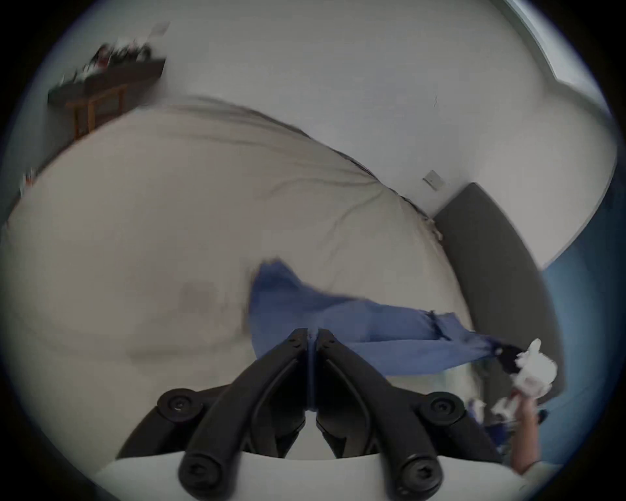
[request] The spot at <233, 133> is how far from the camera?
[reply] approx. 58.6 centimeters
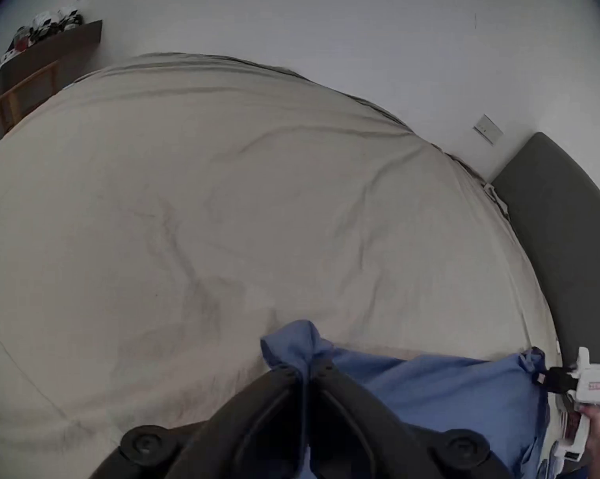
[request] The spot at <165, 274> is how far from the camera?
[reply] approx. 17.9 centimeters
